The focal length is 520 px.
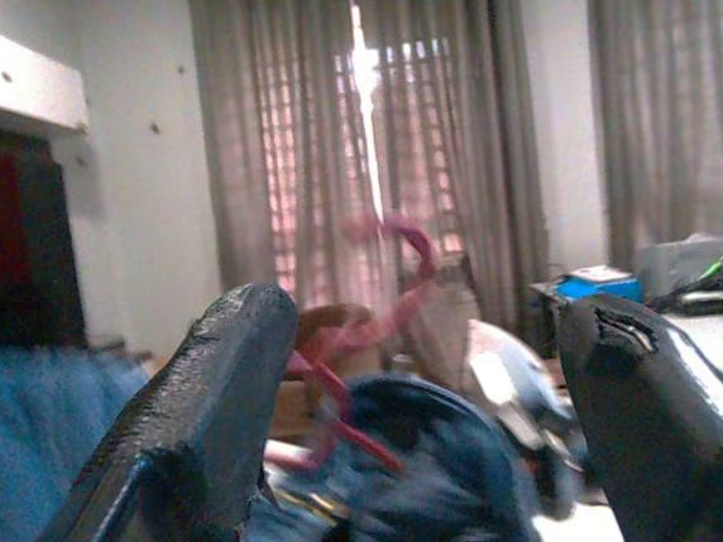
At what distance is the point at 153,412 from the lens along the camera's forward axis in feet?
0.206

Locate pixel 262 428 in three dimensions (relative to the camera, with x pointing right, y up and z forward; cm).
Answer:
(-1.6, -2.5, 8.2)

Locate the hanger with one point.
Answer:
(376, 337)

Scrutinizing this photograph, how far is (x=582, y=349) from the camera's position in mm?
85

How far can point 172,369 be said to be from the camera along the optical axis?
0.229 ft

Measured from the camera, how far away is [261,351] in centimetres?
8.1

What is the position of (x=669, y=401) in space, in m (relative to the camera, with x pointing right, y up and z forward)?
(0.040, -0.017, 0.066)

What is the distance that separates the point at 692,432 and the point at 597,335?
2.2 centimetres

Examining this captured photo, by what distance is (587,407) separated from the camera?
0.085 meters

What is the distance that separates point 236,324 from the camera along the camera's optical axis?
8.0 cm

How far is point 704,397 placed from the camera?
63mm

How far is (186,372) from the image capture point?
2.71 inches
